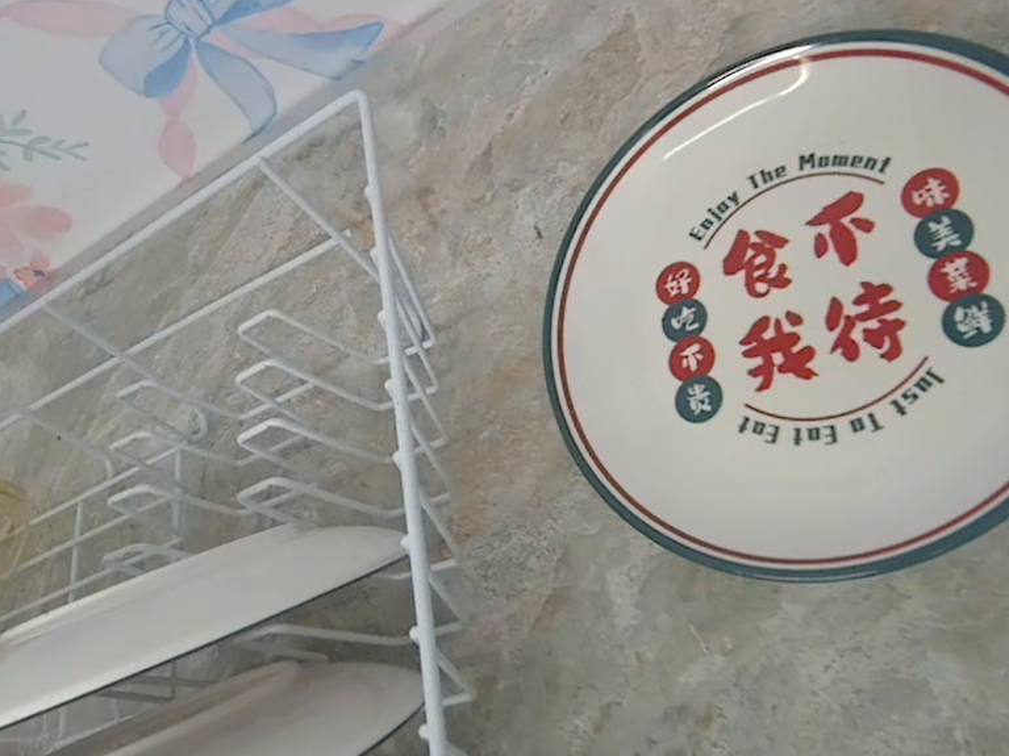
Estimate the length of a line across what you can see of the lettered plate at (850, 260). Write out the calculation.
True span ≈ 19.5 cm
Edges: (843, 34), (843, 577)
Span in the image = 577 - 34 = 543 px
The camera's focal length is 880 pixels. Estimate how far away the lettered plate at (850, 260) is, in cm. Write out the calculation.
Depth = focal length · true span / span in the image = 880 · 19.5 / 543 = 31.6 cm
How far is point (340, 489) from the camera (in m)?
0.435
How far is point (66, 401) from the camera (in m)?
0.600
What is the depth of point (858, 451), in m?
0.303
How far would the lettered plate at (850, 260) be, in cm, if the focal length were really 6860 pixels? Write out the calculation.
Depth = focal length · true span / span in the image = 6860 · 19.5 / 543 = 246.4 cm
